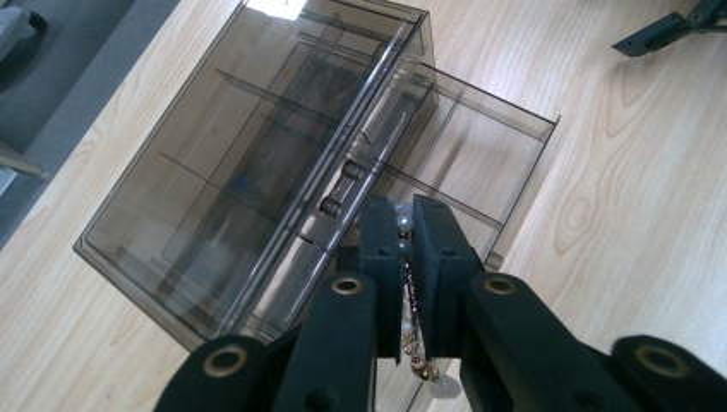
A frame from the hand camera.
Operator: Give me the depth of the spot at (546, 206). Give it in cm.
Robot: 27.3 cm
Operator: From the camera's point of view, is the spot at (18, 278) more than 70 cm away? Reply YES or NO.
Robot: NO
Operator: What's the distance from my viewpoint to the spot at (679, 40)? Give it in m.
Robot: 0.283 m
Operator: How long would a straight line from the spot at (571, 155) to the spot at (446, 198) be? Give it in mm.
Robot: 98 mm
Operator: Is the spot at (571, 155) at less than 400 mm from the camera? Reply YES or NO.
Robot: YES
